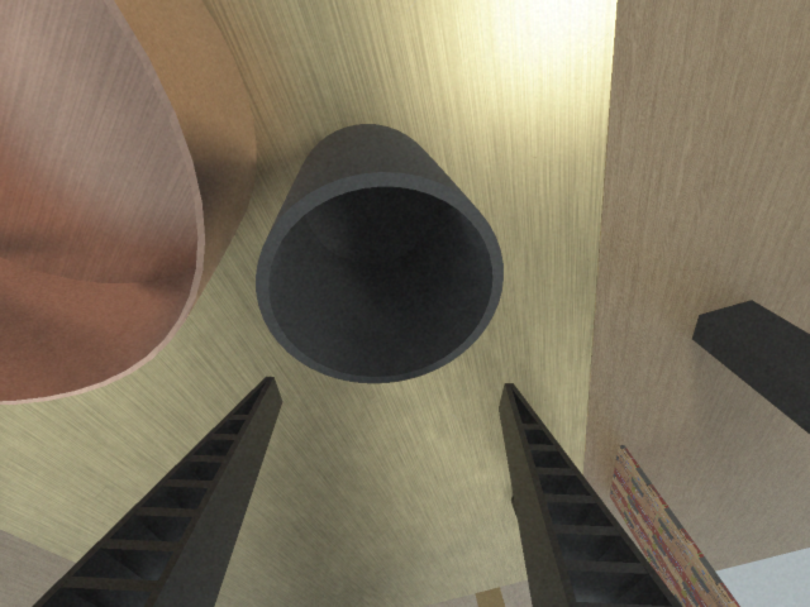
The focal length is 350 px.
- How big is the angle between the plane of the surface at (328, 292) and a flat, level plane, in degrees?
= 90
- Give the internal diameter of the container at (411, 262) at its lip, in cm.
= 8.4
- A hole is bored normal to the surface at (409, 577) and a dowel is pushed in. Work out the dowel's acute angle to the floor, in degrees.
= 90
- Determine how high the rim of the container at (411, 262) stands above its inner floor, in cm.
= 10.6
